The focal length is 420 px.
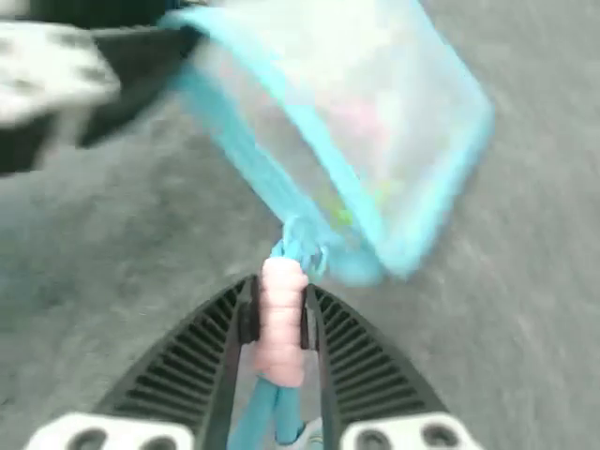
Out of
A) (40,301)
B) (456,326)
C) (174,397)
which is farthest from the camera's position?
(456,326)

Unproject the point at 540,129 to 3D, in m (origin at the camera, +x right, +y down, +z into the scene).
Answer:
(0.172, -0.071, 0.314)

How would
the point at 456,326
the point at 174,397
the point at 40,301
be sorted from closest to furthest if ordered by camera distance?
the point at 174,397
the point at 40,301
the point at 456,326

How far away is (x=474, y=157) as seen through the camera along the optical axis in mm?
297

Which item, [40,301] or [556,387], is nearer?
[40,301]

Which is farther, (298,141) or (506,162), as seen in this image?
(506,162)

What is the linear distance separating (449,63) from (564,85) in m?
0.098

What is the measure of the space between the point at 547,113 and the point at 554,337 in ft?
0.536

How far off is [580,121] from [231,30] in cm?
29.0

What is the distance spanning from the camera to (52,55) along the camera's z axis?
0.323 feet

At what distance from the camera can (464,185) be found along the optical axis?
0.290 metres

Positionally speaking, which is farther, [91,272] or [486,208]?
[486,208]

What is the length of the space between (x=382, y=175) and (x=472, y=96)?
0.324 feet

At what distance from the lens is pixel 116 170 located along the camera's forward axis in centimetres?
24.8

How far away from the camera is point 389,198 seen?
0.275 metres

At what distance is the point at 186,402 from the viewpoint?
80 mm

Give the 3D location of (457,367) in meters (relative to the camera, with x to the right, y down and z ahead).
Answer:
(0.092, 0.087, 0.261)

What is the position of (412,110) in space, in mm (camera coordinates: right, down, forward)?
(72, -80, 292)

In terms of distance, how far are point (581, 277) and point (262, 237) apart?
0.222 meters

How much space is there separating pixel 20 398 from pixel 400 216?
0.236 meters

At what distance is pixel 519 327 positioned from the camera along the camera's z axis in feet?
0.904

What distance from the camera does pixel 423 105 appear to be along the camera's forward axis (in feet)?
0.969

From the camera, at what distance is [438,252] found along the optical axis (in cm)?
27.5
